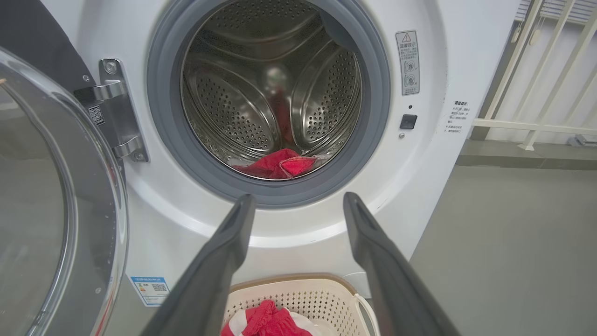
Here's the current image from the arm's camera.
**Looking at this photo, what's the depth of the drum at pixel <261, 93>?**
655 mm

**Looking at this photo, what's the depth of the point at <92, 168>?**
191 mm

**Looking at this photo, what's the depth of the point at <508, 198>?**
1049 mm

